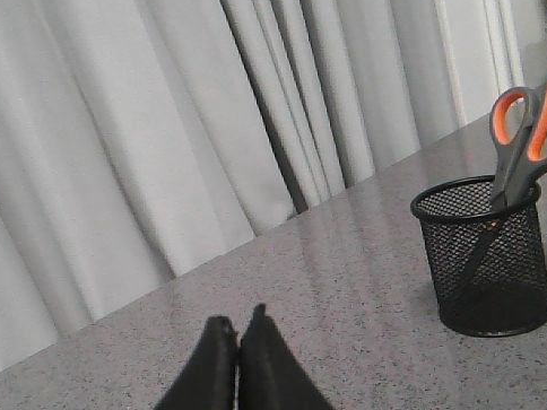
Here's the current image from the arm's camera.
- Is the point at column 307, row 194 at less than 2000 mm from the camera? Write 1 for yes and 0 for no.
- 1
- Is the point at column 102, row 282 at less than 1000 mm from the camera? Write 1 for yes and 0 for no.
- 1
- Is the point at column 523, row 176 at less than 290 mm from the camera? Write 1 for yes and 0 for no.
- 0
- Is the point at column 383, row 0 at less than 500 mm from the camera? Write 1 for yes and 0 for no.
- 0
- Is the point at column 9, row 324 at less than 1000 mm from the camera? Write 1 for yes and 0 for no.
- 1
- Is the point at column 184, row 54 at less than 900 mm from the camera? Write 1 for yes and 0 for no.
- 1
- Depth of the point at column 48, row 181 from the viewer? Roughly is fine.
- 575 mm
